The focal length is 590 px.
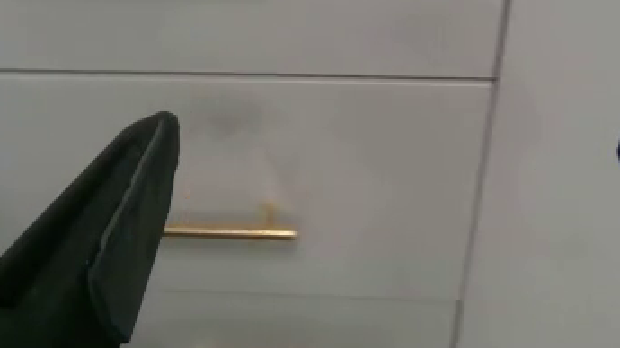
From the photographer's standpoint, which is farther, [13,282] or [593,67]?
[593,67]

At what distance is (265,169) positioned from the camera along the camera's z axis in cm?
38.5

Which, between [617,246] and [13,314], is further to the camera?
[617,246]

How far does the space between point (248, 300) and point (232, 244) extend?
7.3cm

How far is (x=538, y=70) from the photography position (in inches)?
12.23

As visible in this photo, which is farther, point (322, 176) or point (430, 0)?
point (322, 176)

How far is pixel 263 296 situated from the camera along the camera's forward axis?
0.490 metres

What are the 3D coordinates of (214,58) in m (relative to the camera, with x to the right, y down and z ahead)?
(-0.052, -0.064, 0.327)

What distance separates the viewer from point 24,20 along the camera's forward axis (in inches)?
12.70

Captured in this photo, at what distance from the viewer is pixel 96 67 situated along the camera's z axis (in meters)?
0.340

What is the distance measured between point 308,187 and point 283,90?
0.081m

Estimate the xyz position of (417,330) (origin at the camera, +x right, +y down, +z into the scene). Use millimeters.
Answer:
(94, 136, 506)

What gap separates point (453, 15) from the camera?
29.1cm

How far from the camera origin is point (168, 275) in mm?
481

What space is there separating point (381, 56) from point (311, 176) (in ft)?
0.339

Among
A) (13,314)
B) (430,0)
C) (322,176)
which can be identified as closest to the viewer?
(13,314)

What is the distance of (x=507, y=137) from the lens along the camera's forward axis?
34.6 cm

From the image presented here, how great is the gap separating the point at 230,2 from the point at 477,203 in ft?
0.678

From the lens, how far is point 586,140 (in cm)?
34.3

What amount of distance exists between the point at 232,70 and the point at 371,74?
77 millimetres

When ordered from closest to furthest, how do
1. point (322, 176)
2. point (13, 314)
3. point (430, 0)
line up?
point (13, 314) → point (430, 0) → point (322, 176)

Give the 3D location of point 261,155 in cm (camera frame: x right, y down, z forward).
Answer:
(-3.0, -1.2, 37.6)
